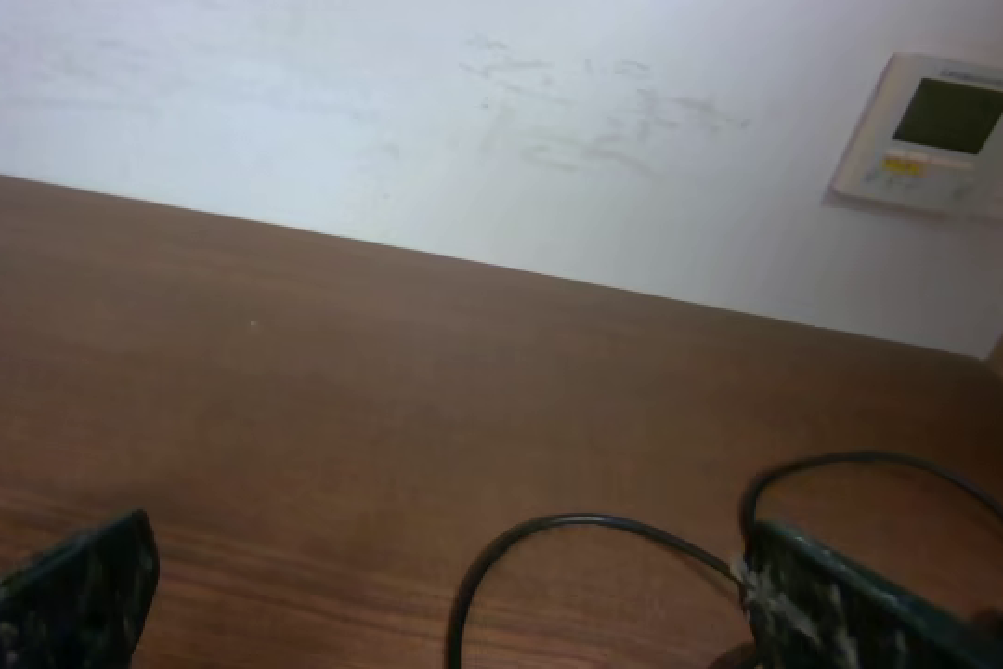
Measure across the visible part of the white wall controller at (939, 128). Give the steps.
True size: about 12.6 cm
Endpoints: (923, 208), (953, 61)
Apparent size = sqrt((953 - 923)^2 + (208 - 61)^2) = 150 px
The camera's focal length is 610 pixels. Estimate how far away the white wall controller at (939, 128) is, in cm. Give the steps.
Distance = focal length * true size / apparent size = 610 * 12.6 / 150 = 51.2 cm
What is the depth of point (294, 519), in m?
0.305
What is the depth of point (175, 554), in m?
0.277
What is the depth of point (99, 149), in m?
0.599
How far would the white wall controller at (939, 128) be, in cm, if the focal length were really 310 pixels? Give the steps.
Distance = focal length * true size / apparent size = 310 * 12.6 / 150 = 26.0 cm
